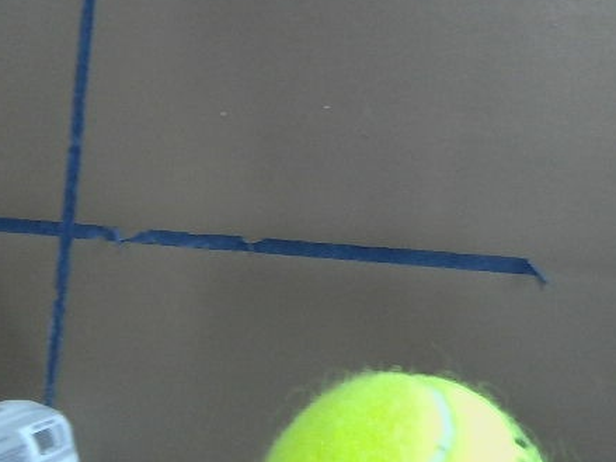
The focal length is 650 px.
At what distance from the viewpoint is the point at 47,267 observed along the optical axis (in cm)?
45.9

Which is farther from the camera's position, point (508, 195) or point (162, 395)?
point (162, 395)

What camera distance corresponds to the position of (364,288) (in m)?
0.412

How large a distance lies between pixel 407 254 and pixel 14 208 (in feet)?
0.904

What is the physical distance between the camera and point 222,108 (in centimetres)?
43.6

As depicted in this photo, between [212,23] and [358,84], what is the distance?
0.365ft

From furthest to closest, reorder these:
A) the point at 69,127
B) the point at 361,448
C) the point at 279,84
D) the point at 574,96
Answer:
the point at 69,127 > the point at 279,84 > the point at 574,96 > the point at 361,448

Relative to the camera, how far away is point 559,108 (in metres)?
0.390

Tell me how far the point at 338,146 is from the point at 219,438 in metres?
0.202

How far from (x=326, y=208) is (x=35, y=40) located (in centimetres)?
24.5

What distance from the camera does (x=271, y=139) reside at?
1.405 ft

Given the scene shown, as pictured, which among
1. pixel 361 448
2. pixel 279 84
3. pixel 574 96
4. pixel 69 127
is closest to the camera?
pixel 361 448

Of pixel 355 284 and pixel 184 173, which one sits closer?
pixel 355 284

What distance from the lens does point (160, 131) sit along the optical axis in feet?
1.459

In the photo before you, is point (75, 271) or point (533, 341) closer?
point (533, 341)

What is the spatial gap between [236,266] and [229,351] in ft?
0.181

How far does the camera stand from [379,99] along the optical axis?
16.30 inches

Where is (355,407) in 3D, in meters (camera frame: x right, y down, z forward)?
(0.010, 0.038, 0.143)

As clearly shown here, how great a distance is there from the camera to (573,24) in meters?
0.390

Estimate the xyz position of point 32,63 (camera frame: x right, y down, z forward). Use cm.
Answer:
(-19.6, -11.9, 46.8)

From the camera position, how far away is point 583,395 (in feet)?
1.251

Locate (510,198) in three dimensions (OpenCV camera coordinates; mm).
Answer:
(125, -20, 394)

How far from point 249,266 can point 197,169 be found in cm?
7.4
